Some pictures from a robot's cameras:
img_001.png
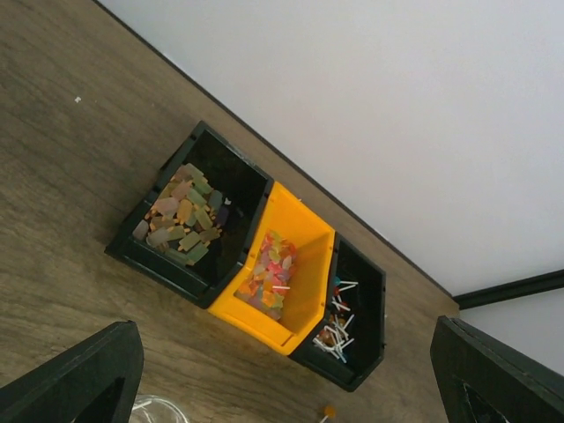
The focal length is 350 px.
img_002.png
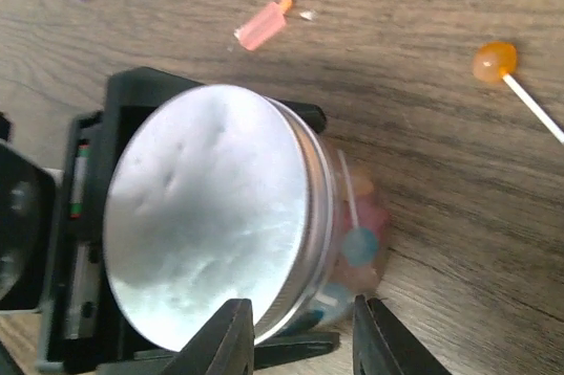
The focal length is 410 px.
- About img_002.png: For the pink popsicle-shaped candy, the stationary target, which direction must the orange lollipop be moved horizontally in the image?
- Left
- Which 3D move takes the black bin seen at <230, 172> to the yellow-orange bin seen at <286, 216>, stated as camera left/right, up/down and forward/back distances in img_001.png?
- Right 7.4 cm, down 5.8 cm, forward 3.2 cm
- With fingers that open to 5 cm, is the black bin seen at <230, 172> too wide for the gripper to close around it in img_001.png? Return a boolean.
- True
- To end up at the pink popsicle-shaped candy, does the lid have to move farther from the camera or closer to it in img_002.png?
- Farther
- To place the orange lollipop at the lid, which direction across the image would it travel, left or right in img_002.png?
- Left
